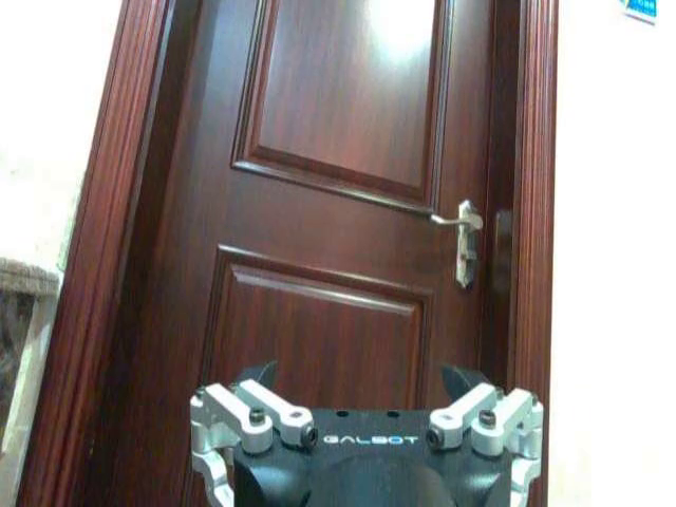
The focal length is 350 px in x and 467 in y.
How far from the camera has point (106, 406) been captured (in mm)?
545

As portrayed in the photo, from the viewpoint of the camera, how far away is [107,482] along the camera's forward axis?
1.897 ft

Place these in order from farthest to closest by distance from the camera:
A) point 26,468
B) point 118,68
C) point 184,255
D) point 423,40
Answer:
point 423,40
point 184,255
point 118,68
point 26,468

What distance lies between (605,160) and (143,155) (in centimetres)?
91.4

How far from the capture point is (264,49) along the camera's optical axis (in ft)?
2.422

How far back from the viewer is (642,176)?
746 mm

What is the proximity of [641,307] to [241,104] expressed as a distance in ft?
2.882

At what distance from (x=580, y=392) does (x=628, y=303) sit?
0.181m

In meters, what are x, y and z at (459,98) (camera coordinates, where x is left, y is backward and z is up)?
(-0.277, -0.813, 0.283)

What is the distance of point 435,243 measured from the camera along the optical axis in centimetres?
75.6

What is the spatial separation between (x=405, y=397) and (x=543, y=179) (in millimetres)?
434

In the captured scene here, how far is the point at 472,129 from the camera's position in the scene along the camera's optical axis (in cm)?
80.9

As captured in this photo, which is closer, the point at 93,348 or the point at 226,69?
the point at 93,348

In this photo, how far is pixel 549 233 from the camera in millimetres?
682

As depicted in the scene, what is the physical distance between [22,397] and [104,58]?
41.7 centimetres

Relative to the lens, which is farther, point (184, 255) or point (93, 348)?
point (184, 255)

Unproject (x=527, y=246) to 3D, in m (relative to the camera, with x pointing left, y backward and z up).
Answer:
(-0.365, -0.680, 0.018)

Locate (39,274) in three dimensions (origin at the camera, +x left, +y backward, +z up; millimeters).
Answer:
(415, -473, -15)

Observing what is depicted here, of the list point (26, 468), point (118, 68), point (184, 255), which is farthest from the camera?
point (184, 255)

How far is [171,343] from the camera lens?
0.646 meters

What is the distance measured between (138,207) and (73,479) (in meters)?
0.316

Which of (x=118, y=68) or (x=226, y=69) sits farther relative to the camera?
(x=226, y=69)

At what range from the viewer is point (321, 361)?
27.08 inches
